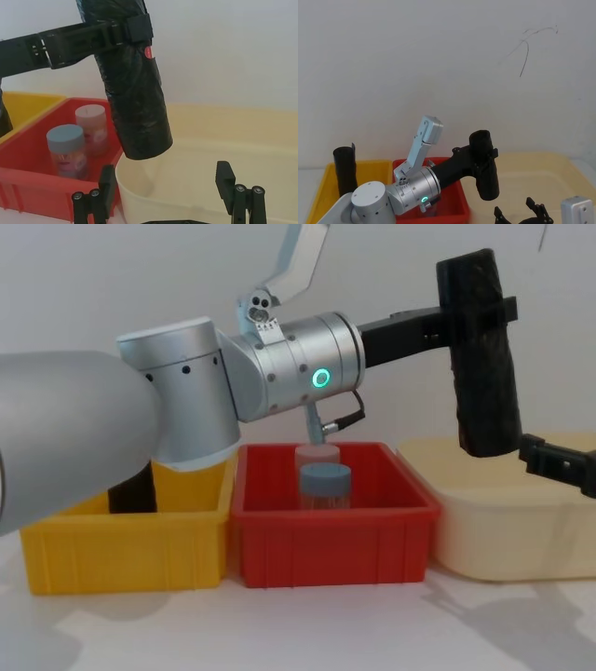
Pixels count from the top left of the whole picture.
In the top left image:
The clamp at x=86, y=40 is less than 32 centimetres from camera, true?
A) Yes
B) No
A
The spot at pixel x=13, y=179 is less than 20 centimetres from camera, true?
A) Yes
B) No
B
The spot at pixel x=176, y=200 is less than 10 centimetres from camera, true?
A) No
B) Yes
A
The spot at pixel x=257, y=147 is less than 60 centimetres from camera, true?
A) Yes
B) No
A
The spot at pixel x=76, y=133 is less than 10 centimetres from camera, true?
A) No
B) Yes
A
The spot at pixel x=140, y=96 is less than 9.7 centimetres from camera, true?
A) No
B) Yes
A
